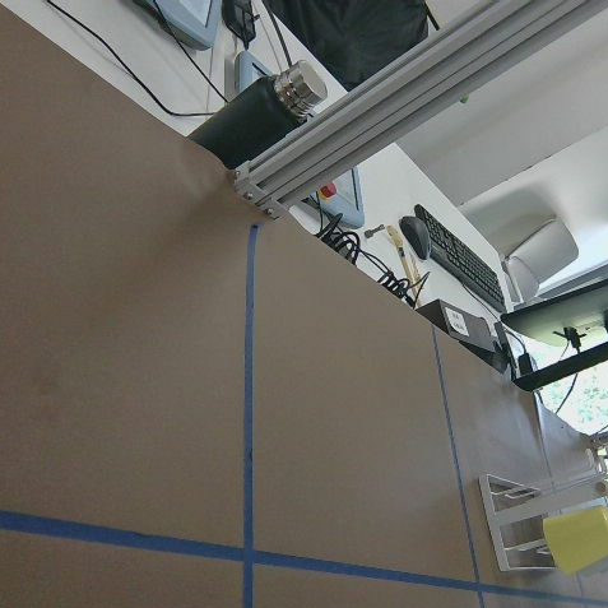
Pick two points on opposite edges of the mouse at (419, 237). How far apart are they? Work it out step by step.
Real size ≈ 10.3 cm
Opposite edges: (405, 215), (430, 254)
Size in pixels = √((430 − 405)² + (254 − 215)²) = 46 px
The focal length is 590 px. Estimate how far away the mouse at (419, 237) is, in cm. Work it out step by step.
Distance from the camera = focal length × real size / size in pixels = 590 × 10.3 / 46 = 132.1 cm
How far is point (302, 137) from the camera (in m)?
0.60
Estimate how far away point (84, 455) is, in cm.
38.6
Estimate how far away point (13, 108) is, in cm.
44.8
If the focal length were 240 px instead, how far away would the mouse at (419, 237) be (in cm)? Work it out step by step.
Distance from the camera = focal length × real size / size in pixels = 240 × 10.3 / 46 = 53.7 cm
